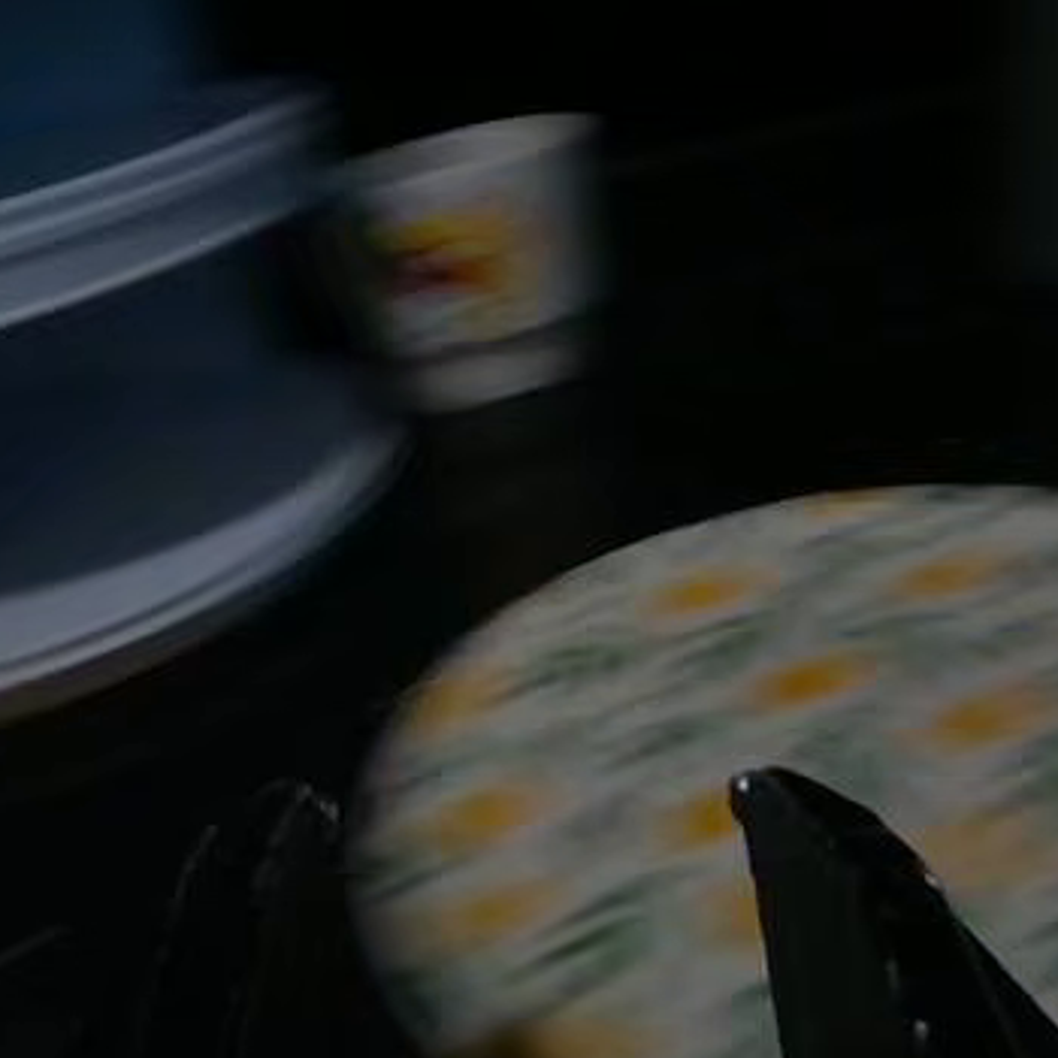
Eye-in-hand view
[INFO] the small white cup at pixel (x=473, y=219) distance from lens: 39.6 cm
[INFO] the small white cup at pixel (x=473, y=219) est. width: 7.9 cm
